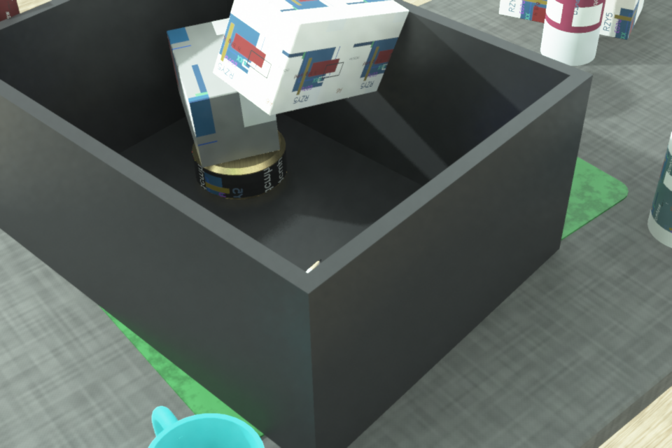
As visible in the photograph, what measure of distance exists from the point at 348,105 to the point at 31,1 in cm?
238.0

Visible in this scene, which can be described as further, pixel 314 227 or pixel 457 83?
pixel 314 227

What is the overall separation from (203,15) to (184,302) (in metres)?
0.373

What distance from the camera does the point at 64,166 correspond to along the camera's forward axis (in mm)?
645

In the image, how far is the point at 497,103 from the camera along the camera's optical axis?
0.731 metres

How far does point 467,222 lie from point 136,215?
0.719 feet

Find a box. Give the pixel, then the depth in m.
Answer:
[307,50], 0.669 m

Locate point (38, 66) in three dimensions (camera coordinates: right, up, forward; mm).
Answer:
(-250, 132, 775)

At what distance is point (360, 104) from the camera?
2.774 ft

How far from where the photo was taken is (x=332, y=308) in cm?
52.9

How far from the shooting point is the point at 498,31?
1.067 meters

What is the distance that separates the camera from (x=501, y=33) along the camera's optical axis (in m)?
1.065

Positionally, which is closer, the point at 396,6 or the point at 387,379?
the point at 387,379

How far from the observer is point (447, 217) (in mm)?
591

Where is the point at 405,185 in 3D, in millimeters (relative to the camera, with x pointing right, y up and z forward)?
(64, 35, 843)

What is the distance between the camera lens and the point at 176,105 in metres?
0.918

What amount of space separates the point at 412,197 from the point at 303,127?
36.9 cm
